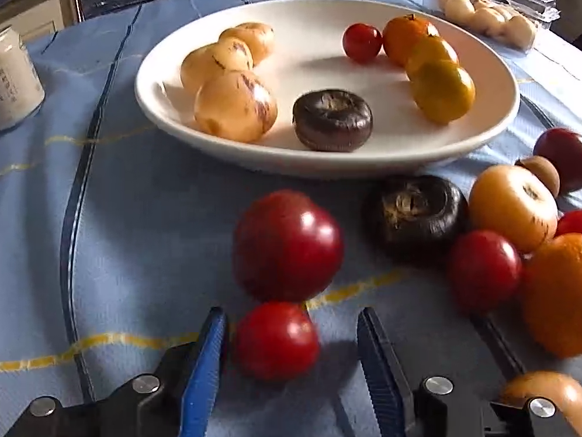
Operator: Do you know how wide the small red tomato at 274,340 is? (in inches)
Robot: 1.0 inches
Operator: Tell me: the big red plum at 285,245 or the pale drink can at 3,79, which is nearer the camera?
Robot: the big red plum
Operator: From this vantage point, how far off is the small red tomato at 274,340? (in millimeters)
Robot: 103 millimeters
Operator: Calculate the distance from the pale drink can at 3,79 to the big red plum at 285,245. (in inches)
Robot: 11.9 inches
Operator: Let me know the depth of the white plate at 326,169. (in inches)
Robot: 5.6 inches
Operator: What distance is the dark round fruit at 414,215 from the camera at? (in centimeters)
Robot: 14.1 centimeters
